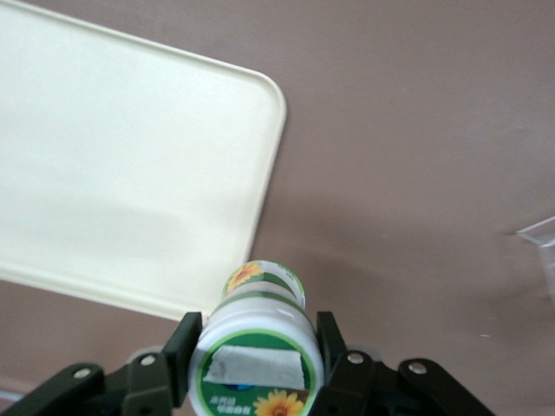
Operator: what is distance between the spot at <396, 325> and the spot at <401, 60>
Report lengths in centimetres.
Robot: 28.2
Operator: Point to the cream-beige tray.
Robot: <121, 173>
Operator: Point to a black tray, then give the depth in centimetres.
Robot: black tray not visible
